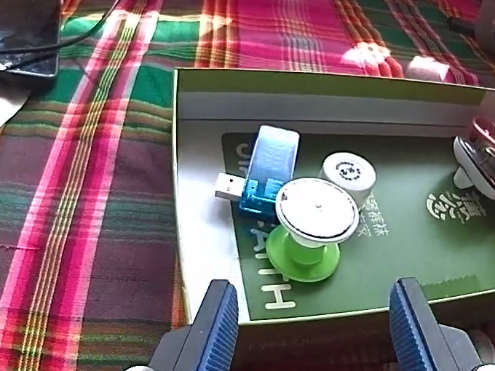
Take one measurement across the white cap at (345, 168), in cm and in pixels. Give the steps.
Actual size ≈ 2.8 cm
Edge pixels: (329, 155), (371, 190)
Size in pixels = √((371 − 329)² + (190 − 155)²) = 55 px
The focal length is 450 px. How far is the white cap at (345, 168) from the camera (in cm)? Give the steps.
Distance = focal length × actual size / size in pixels = 450 × 2.8 / 55 = 22.9 cm
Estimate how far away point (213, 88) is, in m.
0.24
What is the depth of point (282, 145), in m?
0.23
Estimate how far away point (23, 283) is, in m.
0.16
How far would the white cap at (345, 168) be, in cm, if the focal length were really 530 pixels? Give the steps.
Distance = focal length × actual size / size in pixels = 530 × 2.8 / 55 = 27.0 cm
